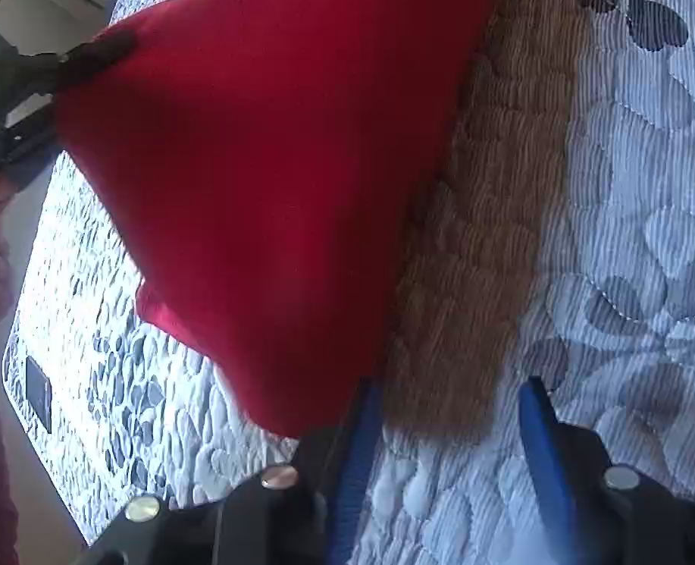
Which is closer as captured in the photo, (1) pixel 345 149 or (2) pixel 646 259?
(2) pixel 646 259

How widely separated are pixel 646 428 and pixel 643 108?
0.110m

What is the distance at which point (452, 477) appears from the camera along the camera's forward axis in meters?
0.165

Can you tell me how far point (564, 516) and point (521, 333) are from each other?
0.095 m

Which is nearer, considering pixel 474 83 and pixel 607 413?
pixel 607 413

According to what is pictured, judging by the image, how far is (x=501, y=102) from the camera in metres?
0.179

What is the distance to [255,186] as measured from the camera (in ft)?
0.563

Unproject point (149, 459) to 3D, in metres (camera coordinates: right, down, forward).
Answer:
(-0.158, 0.131, 0.318)

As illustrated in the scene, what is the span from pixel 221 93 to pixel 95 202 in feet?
1.378

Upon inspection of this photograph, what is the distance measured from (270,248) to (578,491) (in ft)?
0.440

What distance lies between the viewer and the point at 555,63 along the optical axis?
0.527ft

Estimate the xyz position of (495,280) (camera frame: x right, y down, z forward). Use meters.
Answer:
(0.055, -0.001, 0.167)

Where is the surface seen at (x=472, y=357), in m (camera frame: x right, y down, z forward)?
(0.046, 0.028, 0.168)

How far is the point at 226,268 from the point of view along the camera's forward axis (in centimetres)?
17.7

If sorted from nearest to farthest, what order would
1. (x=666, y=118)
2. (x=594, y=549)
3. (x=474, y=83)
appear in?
(x=594, y=549), (x=666, y=118), (x=474, y=83)

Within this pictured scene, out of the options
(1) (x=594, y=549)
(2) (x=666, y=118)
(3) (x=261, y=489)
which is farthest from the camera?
(2) (x=666, y=118)

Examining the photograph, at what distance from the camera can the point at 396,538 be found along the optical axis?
0.176 m

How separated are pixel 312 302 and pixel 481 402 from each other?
7.2 cm

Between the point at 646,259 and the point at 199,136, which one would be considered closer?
the point at 646,259

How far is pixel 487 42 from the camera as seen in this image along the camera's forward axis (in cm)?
18.8

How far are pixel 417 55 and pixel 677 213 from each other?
0.113 metres

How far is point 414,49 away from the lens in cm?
16.4

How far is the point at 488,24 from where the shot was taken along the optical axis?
18.9 centimetres
